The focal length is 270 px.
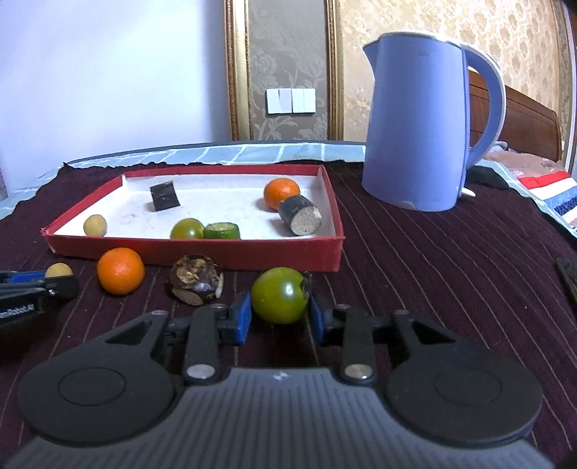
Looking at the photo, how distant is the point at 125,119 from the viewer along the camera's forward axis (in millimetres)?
873

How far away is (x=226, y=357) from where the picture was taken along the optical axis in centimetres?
14.9

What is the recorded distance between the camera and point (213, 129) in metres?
0.958

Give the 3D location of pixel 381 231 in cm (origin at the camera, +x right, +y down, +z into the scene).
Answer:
(10.6, 0.2, 27.0)

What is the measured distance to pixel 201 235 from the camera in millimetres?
227

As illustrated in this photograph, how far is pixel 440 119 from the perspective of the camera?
26.1 cm

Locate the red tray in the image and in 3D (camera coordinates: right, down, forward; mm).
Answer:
(202, 249), at (-60, 16, 205)

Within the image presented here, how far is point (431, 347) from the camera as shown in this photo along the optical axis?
0.199 ft

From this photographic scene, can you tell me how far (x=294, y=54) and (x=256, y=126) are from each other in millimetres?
296

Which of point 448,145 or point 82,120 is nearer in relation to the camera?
point 448,145

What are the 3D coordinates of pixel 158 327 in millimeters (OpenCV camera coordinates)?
(-38, 31, 75)

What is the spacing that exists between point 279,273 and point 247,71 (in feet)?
2.819

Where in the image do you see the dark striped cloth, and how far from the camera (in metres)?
(451, 274), 0.196 metres

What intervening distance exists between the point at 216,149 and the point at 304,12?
633 mm

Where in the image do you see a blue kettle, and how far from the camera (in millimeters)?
(420, 119), 269 millimeters

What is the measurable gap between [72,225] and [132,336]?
0.963 feet

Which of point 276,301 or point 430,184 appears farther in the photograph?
point 430,184

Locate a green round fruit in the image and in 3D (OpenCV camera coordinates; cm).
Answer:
(280, 299), at (0.0, 3.4, 12.7)

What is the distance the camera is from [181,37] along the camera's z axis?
30.00 inches

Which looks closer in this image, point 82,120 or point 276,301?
point 276,301

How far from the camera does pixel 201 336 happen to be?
0.075 m
